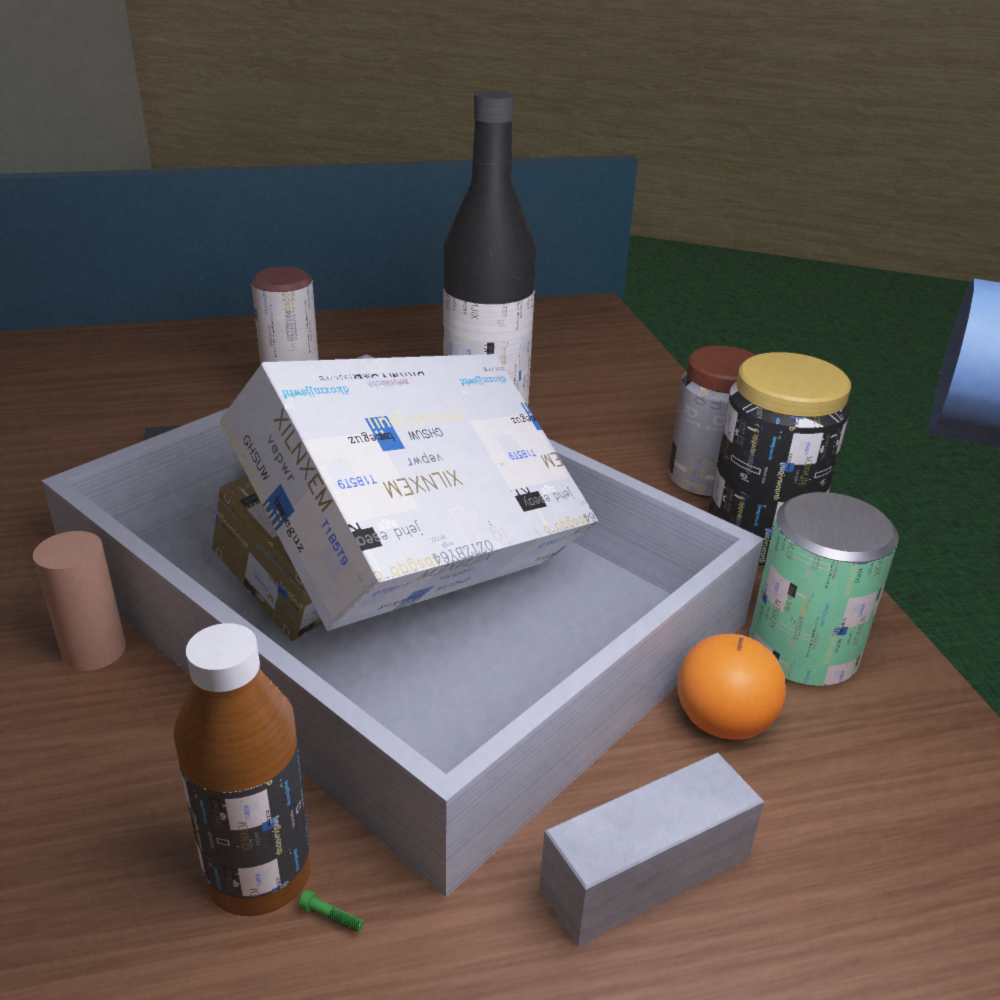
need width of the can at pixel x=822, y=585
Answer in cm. 7.1 centimeters.
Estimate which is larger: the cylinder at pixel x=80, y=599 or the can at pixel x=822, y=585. The can.
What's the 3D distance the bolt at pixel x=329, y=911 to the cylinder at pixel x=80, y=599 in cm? 25.4 centimeters.
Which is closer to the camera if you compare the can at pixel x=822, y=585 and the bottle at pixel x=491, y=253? The can.
